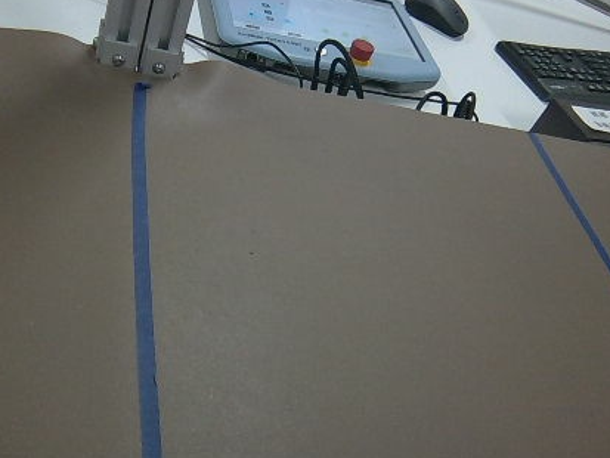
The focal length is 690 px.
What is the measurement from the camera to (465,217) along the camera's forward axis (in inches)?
22.64

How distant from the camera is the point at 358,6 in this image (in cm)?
98.6

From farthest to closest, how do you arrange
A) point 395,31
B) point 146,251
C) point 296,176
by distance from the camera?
point 395,31, point 296,176, point 146,251

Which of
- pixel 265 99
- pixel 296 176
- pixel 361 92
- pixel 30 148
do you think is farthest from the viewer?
pixel 361 92

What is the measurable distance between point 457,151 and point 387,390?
0.296 m

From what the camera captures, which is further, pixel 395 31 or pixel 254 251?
pixel 395 31

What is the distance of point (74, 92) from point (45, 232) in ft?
0.488

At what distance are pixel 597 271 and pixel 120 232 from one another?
1.286ft

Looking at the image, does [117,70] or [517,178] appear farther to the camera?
[517,178]

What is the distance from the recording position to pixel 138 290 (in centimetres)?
40.2

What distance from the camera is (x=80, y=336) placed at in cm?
36.6

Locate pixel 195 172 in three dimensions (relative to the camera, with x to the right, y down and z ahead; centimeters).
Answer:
(-8.0, -4.1, 49.6)

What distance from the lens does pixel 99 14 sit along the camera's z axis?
31.68 inches

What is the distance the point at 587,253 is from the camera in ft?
1.970

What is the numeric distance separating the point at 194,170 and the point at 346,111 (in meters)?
0.186

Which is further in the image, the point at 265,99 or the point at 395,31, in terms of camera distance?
the point at 395,31

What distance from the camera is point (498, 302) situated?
20.21 inches

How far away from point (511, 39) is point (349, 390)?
92.2 cm

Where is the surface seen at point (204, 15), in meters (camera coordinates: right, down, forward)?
(-0.126, -0.268, 0.863)

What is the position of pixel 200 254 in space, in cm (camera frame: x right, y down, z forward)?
(-6.8, 1.7, 44.1)

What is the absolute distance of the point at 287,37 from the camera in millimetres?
849

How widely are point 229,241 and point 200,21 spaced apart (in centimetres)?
48.7

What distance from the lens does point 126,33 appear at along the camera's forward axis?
0.528 m
